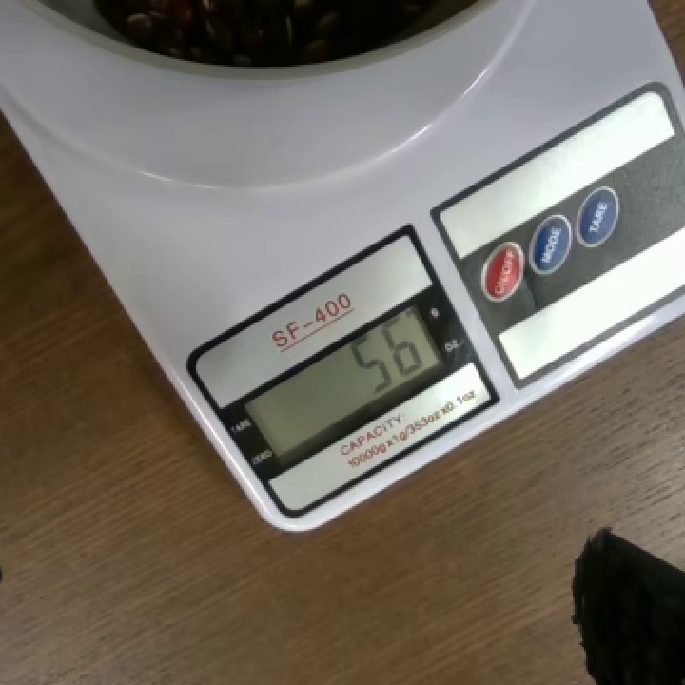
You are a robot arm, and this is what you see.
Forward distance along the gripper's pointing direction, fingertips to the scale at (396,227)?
The along-axis distance from the fingertips to the scale at (396,227) works out to 8.4 centimeters.

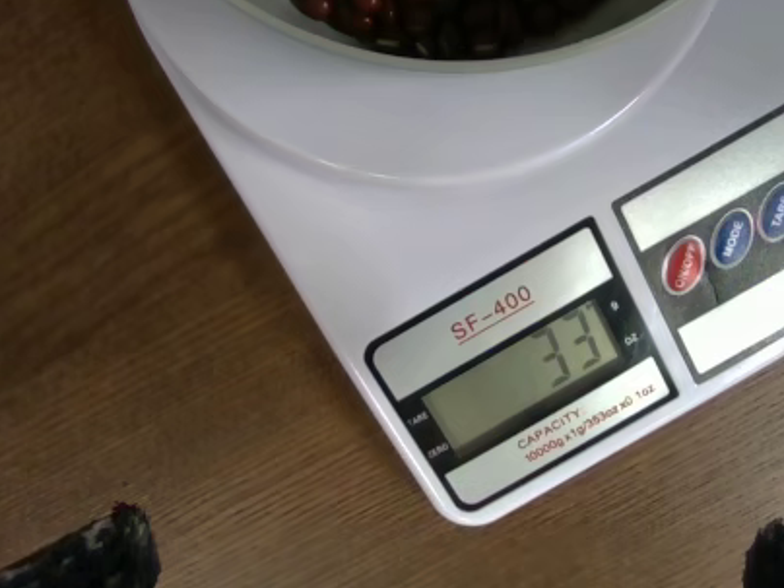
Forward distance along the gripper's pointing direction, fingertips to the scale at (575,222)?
The along-axis distance from the fingertips to the scale at (575,222) works out to 8.5 centimeters.

